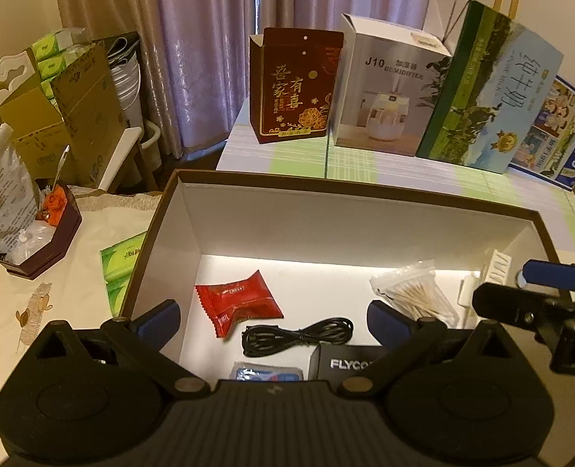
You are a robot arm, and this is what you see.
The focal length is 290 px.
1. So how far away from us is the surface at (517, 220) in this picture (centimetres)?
21.2 cm
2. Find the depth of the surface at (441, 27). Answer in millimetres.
279 mm
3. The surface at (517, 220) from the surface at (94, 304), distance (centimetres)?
71.9 cm
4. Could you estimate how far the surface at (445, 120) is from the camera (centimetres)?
34.9 cm
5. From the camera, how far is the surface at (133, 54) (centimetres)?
88.5 cm
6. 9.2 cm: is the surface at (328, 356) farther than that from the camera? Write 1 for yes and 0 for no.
1
